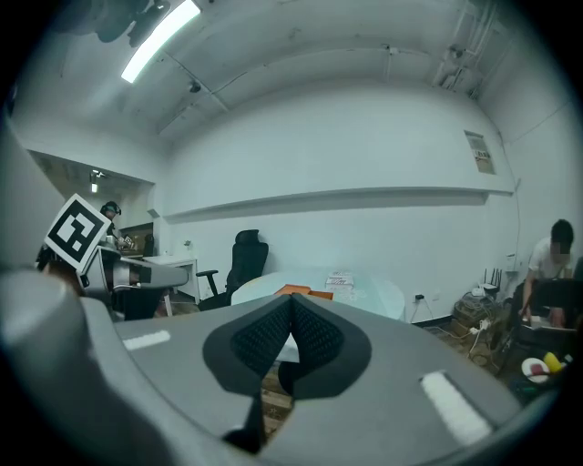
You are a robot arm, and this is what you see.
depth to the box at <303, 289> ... 63.6 centimetres
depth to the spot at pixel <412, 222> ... 108.8 centimetres
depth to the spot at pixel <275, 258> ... 149.2 centimetres
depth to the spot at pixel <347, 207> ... 128.9 centimetres
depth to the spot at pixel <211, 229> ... 180.4 centimetres
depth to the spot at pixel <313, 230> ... 137.9 centimetres
